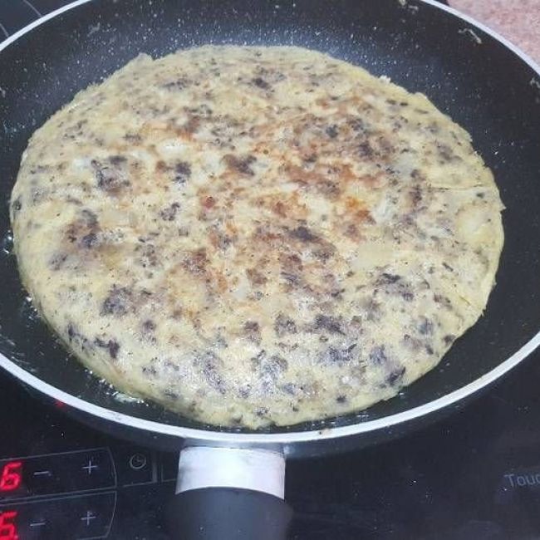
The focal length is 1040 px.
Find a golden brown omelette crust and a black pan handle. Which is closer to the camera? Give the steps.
Golden brown omelette crust: pixel (257, 233), depth ≈ 43.7 cm
Black pan handle: pixel (228, 516), depth ≈ 35.2 cm
Depths: 35.2 < 43.7
Closer: black pan handle
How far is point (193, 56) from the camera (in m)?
0.52
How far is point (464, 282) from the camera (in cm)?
43.3
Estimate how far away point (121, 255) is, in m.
0.43
